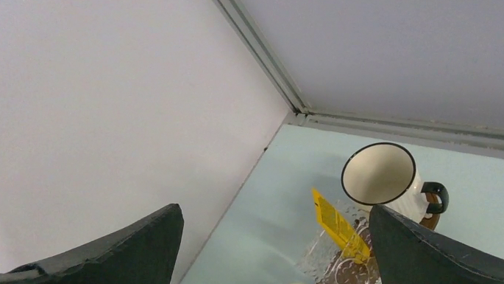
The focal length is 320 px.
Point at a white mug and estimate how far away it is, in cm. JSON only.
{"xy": [380, 178], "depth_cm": 43.3}
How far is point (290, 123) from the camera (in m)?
0.746
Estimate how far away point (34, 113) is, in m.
0.427
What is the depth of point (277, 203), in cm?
60.4
